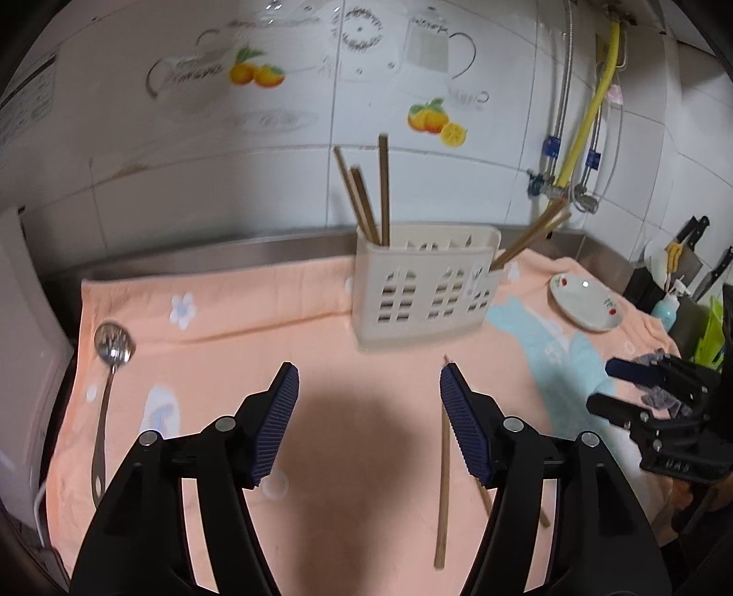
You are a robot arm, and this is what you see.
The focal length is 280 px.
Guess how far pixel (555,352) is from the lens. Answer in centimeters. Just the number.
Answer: 36.6
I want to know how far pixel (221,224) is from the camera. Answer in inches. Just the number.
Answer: 12.4
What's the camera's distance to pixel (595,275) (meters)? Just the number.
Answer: 0.543
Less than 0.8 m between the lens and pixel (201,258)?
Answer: yes
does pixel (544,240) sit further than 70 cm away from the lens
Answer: no
